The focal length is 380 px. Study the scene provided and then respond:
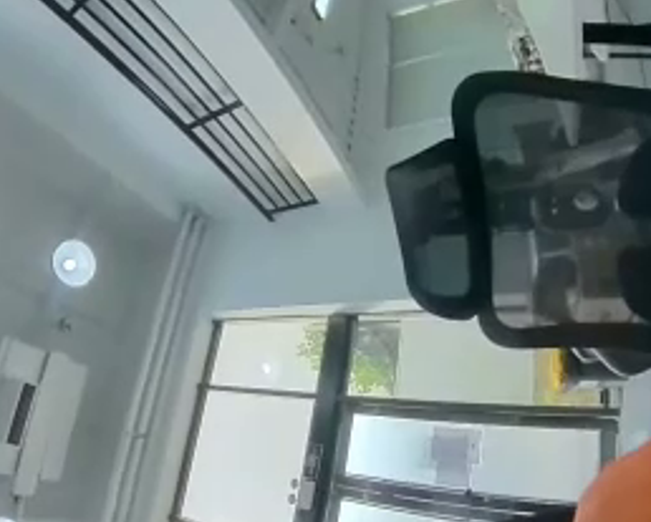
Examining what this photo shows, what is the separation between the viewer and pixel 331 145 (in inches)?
143.91

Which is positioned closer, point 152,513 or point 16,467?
point 16,467

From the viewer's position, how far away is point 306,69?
3973 mm

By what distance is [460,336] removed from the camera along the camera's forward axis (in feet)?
11.533

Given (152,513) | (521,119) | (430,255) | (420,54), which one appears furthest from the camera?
(420,54)

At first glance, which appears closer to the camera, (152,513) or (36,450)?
(36,450)

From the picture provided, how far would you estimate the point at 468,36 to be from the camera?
5.289 metres

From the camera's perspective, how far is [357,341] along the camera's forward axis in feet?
13.008

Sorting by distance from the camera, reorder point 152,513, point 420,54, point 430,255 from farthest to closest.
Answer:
point 420,54 → point 152,513 → point 430,255

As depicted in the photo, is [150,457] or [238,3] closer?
[238,3]

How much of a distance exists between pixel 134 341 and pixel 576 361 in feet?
16.625

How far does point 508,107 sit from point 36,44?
404.9 cm

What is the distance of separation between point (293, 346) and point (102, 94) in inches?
133.04

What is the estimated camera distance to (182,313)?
186.09 inches

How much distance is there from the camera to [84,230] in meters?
4.742

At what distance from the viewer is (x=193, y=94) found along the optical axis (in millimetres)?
3412

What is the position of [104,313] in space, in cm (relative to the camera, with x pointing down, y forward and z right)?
(66.2, 481.8, -311.6)

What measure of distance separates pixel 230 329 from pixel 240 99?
2856mm

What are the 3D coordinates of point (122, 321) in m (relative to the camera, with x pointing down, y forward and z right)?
(0.808, 5.030, -2.958)

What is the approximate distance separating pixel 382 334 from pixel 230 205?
2.558 metres

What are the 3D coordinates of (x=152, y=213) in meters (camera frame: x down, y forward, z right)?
(-0.719, 4.945, -2.331)

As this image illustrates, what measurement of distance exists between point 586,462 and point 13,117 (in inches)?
253.74

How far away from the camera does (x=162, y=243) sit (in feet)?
18.212
